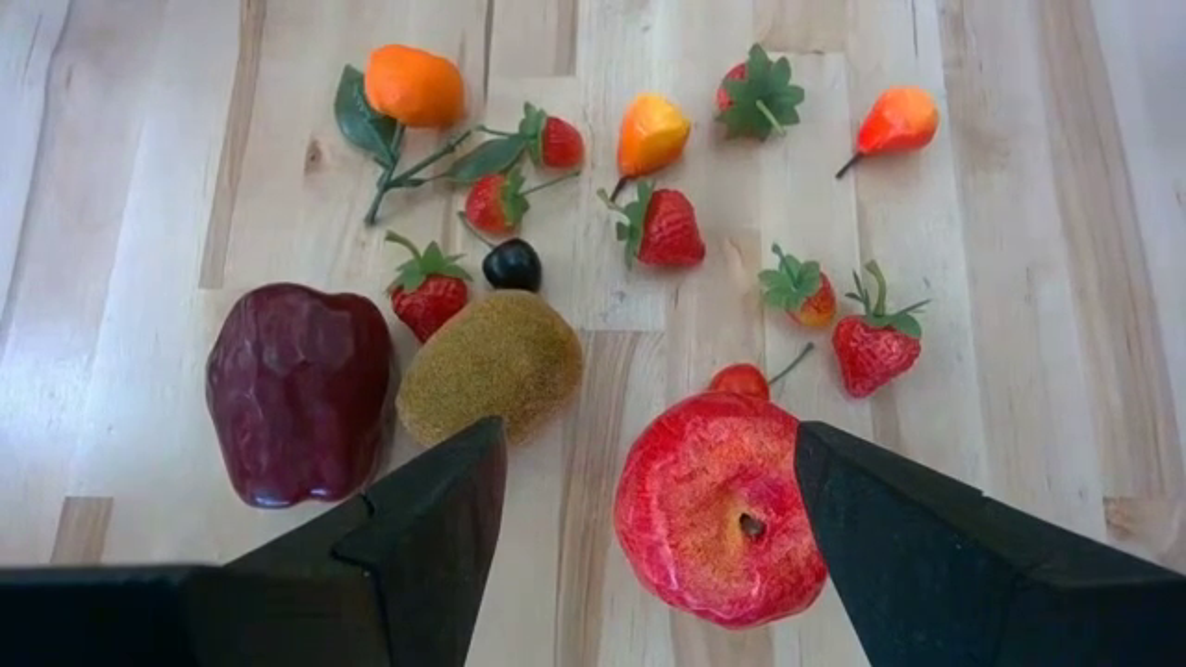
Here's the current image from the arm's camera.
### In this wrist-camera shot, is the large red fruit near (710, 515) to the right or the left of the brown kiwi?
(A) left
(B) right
(B)

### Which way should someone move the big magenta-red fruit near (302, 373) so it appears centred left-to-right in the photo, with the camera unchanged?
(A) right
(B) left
(A)

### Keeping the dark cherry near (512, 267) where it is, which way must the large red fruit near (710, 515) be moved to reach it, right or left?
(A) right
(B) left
(B)

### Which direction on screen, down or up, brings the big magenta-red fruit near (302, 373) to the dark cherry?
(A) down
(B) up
(B)

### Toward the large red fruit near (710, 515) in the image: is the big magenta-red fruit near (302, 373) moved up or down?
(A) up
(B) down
(B)

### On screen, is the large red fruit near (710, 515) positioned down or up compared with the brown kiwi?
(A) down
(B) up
(A)

